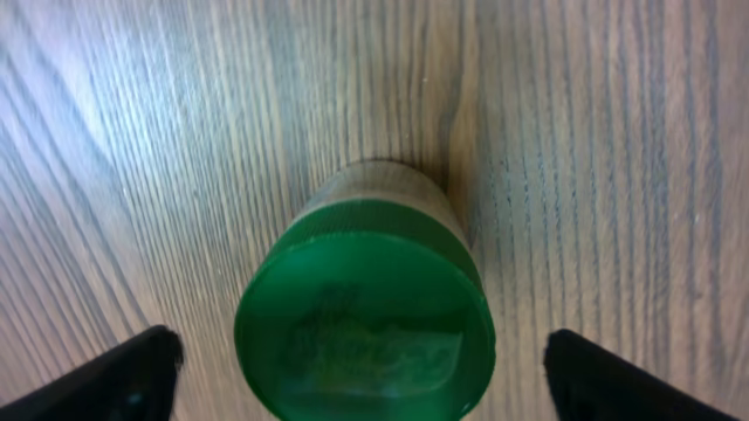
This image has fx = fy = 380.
the green-lidded beige cylindrical tub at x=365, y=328 from gripper fingertips (m): 0.008
